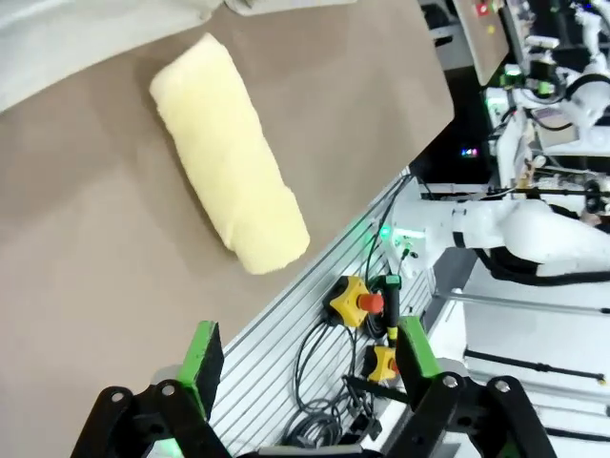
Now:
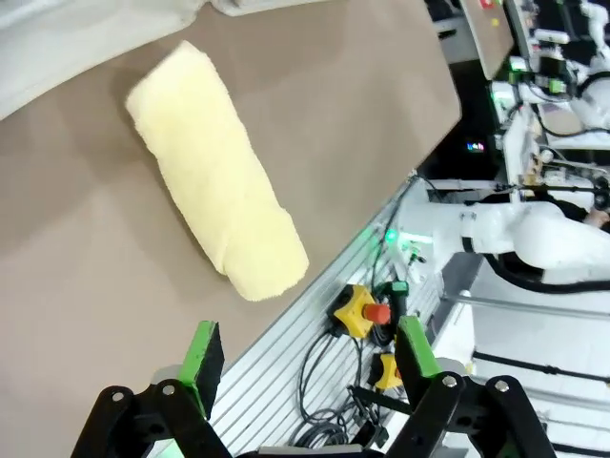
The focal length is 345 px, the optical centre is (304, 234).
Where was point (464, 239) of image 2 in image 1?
[455, 234]
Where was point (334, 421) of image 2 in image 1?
[328, 411]
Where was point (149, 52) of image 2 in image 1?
[170, 43]
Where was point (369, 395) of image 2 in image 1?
[363, 384]
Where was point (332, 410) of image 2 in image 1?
[326, 400]
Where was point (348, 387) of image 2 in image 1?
[342, 377]
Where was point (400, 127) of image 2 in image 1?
[395, 125]
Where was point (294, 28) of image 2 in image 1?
[299, 29]
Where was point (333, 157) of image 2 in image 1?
[332, 150]
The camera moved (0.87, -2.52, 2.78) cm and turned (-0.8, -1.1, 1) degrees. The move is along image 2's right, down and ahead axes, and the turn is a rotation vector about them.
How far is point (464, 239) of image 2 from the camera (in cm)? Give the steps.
Match in image 1: (455, 234)
Lens distortion: too large to triangulate
Depth ≈ 71.6 cm
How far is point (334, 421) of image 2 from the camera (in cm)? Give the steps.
Match in image 1: (328, 411)
Lens distortion: too large to triangulate
Depth ≈ 68.4 cm
